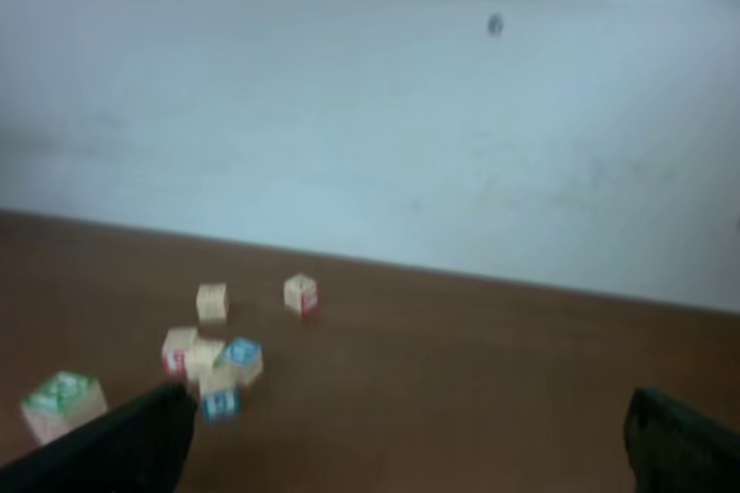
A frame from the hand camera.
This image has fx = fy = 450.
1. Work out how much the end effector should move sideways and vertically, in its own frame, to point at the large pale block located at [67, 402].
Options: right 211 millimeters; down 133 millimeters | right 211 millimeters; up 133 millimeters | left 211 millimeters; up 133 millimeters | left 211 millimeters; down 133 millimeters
left 211 millimeters; down 133 millimeters
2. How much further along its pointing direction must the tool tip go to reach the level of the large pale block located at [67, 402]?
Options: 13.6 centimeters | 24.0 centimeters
13.6 centimeters
